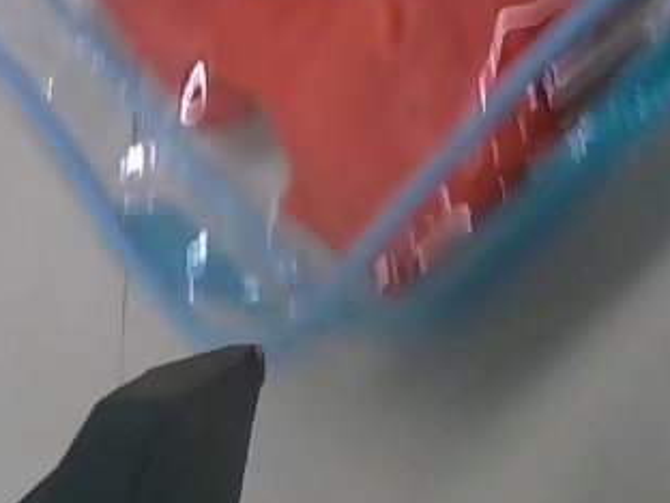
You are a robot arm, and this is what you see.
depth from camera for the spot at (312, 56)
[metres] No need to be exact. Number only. 0.18
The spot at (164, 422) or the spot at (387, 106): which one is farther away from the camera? spot at (387, 106)
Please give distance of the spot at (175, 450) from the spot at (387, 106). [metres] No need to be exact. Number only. 0.10
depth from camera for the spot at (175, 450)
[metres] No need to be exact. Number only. 0.07
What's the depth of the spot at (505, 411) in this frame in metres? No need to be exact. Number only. 0.17
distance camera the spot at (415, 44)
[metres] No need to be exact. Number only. 0.16
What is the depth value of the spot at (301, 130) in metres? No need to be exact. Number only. 0.18
